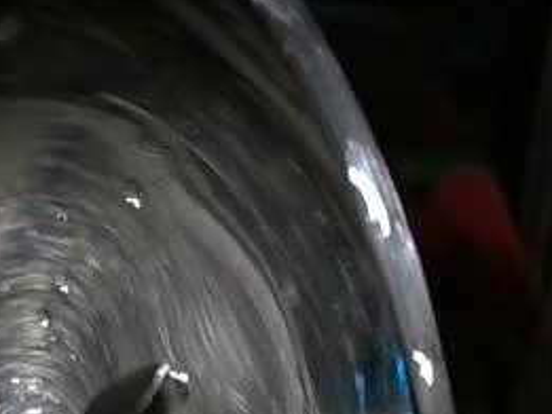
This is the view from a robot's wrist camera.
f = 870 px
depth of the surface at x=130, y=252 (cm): 14.7
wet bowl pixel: x=100, y=254
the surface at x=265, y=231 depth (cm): 12.2
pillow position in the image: not in the image
